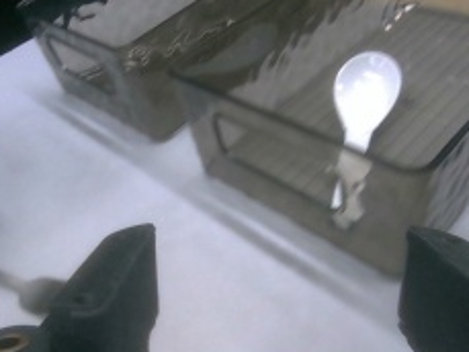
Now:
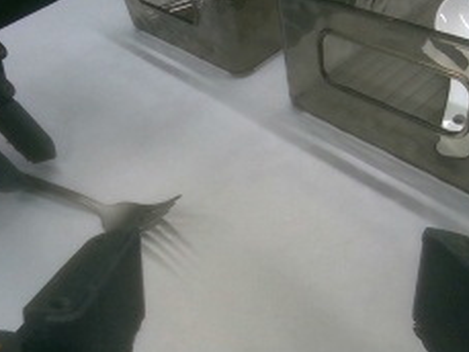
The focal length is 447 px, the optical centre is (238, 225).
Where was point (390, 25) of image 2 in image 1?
[266, 117]
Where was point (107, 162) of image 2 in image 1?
[29, 235]
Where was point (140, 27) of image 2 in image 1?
[68, 91]
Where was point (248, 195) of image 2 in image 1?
[160, 267]
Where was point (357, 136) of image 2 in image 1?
[262, 203]
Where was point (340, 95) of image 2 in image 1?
[242, 168]
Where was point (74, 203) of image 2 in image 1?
out of view
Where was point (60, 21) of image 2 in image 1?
out of view
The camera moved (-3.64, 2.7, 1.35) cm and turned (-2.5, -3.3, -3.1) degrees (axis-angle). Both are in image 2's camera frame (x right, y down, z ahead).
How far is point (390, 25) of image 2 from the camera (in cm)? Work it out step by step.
Match in image 1: (266, 117)
Lens distortion: small
Corrected for the turn = (266, 117) rotated by (2.5, 3.3, 3.1) degrees = (299, 98)
Disparity in x = 299 − 390 = -91 px
Pixels from centre = 299 − 238 = 61 px
Depth = (focal length × move right − pixels from centre × move ahead) / disparity = (447 × (-3.64) − 61 × 1.35) / (-91) = (-1627.08 − 82.35) / (-91) = -1709.43 / (-91) = 18.8 cm
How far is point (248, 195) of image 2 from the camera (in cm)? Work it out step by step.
Match in image 1: (160, 267)
Lens distortion: small
Corrected for the turn = (160, 267) rotated by (2.5, 3.3, 3.1) degrees = (185, 244)
Disparity in x = 185 − 248 = -63 px
Pixels from centre = 185 − 238 = -53 px
Depth = (focal length × move right − pixels from centre × move ahead) / disparity = (447 × (-3.64) − (-53) × 1.35) / (-63) = (-1627.08 − (-71.55)) / (-63) = -1555.53 / (-63) = 24.7 cm
